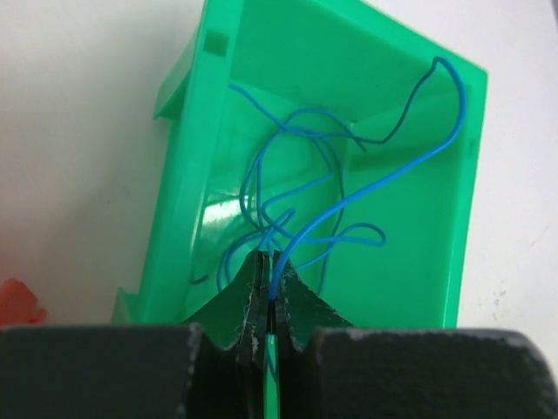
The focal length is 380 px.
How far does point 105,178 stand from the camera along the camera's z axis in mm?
160

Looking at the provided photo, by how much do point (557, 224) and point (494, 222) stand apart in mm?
87

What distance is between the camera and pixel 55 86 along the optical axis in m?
0.152

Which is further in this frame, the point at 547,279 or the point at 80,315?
the point at 547,279

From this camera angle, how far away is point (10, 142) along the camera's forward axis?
0.476ft

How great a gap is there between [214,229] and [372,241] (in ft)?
0.255

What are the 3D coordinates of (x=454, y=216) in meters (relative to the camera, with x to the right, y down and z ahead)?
(0.071, 0.003, 0.153)

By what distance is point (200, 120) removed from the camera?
0.104 meters

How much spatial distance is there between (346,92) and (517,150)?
196 mm

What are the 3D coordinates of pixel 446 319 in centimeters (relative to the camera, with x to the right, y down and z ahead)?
(6.8, 4.4, 15.2)

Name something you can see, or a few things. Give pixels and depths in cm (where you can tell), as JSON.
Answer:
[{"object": "blue cable", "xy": [360, 194]}, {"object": "green bin", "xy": [180, 174], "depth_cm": 10.2}]

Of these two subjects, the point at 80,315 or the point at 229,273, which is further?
the point at 229,273

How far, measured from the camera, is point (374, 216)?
0.632ft

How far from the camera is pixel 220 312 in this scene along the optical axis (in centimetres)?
8.4

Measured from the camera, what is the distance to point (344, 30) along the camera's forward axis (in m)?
0.128

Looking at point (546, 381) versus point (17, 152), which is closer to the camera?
point (546, 381)

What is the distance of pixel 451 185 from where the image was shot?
15.7 centimetres

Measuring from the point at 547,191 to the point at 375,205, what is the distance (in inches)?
8.49
